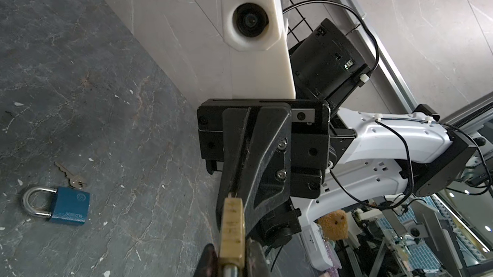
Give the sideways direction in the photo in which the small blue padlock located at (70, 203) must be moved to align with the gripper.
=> right
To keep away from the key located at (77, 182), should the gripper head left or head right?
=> right
